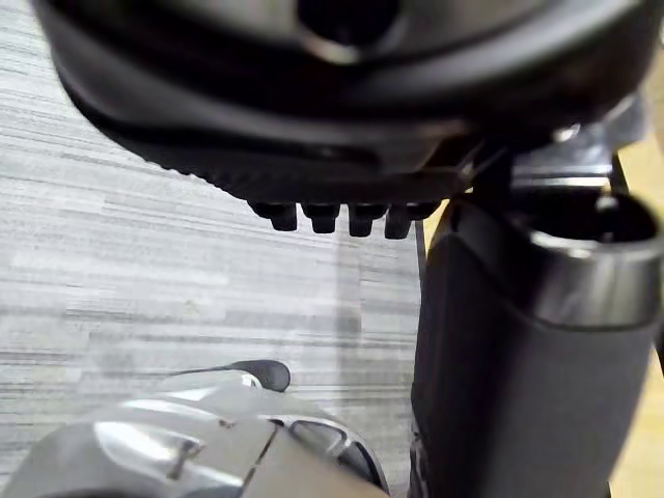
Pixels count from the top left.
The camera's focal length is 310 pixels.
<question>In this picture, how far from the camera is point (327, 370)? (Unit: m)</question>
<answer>0.638 metres.</answer>
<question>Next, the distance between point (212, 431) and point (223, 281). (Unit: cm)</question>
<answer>53.3 centimetres.</answer>
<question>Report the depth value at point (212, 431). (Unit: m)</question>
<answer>0.121 metres.</answer>
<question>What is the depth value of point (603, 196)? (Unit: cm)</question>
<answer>6.2 centimetres.</answer>
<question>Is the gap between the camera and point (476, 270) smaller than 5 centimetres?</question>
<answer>No.</answer>
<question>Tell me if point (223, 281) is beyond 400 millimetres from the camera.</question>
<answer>Yes.</answer>
